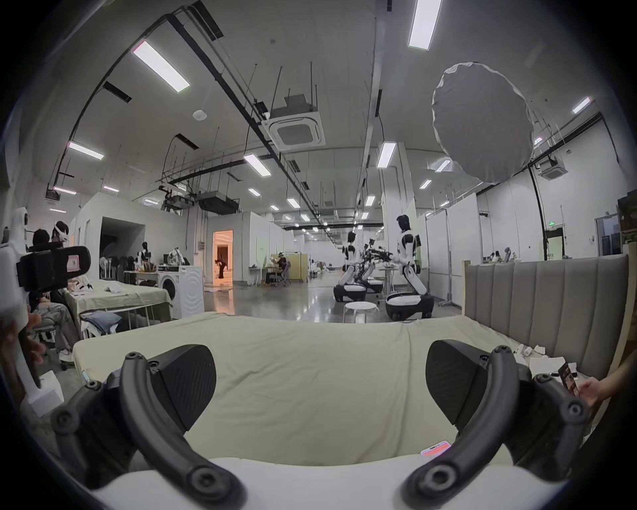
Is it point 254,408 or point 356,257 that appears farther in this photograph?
point 356,257

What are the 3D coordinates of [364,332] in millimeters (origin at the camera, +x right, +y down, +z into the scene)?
(261, 435, 985)

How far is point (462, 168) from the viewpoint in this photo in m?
1.038

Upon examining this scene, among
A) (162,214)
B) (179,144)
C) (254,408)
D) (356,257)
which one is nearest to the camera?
(254,408)

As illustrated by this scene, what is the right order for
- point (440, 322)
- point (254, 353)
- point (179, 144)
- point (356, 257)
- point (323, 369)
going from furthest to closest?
point (179, 144)
point (356, 257)
point (440, 322)
point (254, 353)
point (323, 369)

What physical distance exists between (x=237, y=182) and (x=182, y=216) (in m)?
3.205

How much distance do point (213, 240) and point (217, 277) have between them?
167.6 centimetres

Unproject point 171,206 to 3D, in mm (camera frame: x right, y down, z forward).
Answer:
(-6145, -2059, 6172)

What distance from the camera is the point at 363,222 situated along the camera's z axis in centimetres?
870.8

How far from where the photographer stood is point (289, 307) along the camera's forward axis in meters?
3.984

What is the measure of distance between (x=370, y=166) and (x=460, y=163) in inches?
266.89

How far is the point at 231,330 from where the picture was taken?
0.978m

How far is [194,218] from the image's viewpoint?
6.996m

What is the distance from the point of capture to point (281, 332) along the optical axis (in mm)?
1005

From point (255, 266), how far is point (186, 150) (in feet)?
18.499

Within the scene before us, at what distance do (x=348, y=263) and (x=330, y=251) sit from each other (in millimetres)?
4271

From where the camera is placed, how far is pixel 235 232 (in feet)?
24.994

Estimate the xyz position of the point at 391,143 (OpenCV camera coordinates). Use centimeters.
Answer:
(164.5, -248.8, 355.0)

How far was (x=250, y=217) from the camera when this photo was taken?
7.604 meters

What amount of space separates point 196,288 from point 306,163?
22.580ft

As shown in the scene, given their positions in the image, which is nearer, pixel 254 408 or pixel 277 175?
pixel 254 408

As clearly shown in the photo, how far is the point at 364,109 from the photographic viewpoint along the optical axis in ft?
14.353

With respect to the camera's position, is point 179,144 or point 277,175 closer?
point 179,144
